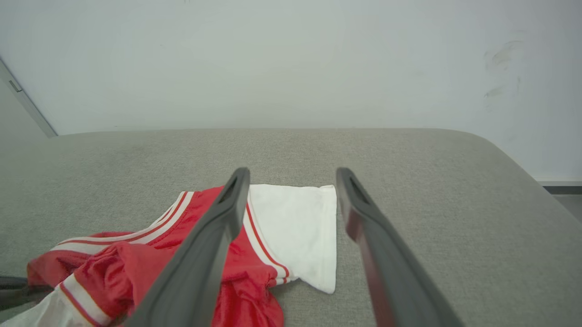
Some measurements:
Between the surface at <184, 200> and the surface at <95, 96>, which is further from where the shot was taken? Answer: The surface at <95, 96>
Between the surface at <104, 76> and the surface at <71, 161>, which is further from where the shot was taken? Answer: The surface at <104, 76>
Between the surface at <135, 210> and the surface at <84, 122>, which is further from where the shot was taken? Answer: The surface at <84, 122>
If you stretched a string from the surface at <104, 76> straight to the surface at <84, 122>, how long would it be? Answer: 22.8 centimeters
Would you say the surface at <452, 233> lies more than 10 centimeters from where the camera is? True or false? Answer: True
what's the real distance the surface at <95, 96> to the surface at <71, 161> Answer: 36.2 centimeters
